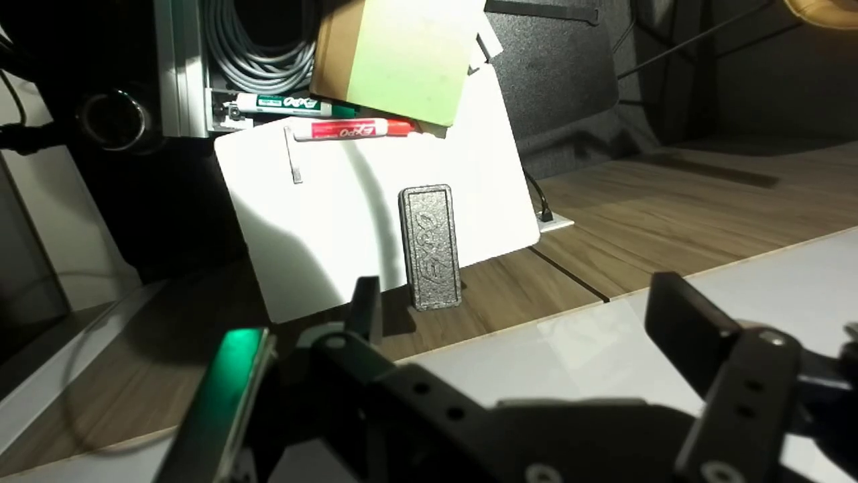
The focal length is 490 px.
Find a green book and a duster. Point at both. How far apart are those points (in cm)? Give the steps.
Green book: at (409, 61), depth ~ 48.5 cm
Duster: at (432, 249), depth ~ 50.8 cm
Offset in the image plane ~ 18.7 cm
Depth offset = 50.8 - 48.5 = 2.3 cm
Distance = sqrt(offset in the image plane**2 + depth offset**2) = sqrt(18.7**2 + 2.3**2) = 18.8 cm
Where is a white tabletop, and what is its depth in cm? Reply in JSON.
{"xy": [322, 215], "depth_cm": 51.2}
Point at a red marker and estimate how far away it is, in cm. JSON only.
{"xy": [349, 129], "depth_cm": 49.7}
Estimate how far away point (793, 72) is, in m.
1.306
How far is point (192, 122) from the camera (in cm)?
47.1
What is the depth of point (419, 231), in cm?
50.8
